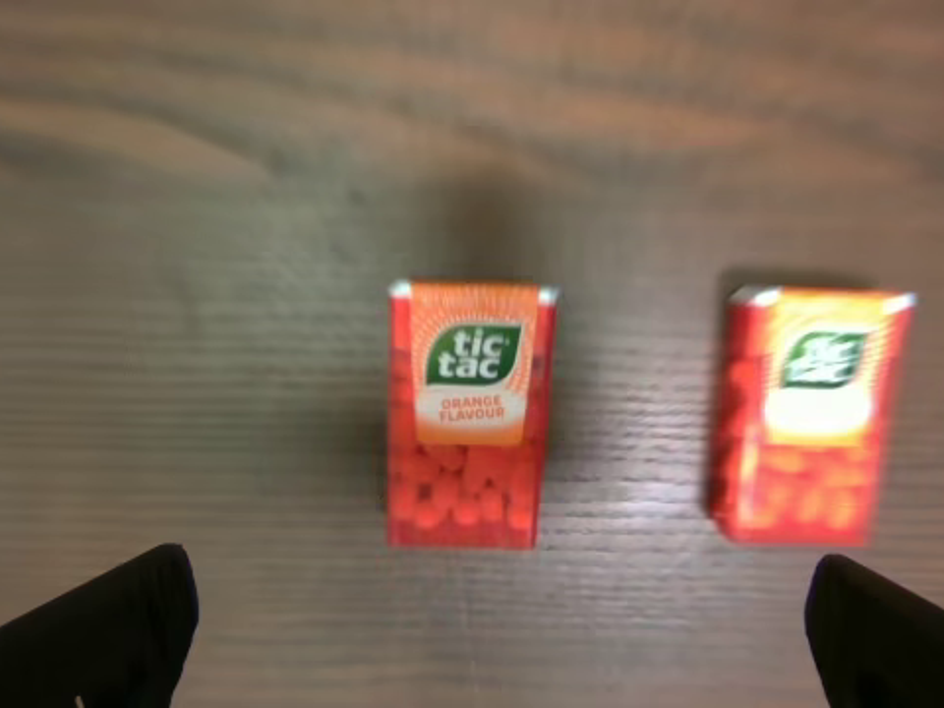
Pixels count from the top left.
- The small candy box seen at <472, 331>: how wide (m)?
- 0.037 m
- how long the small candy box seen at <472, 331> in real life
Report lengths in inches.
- 2.6 in
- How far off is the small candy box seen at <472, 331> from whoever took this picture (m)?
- 0.146 m
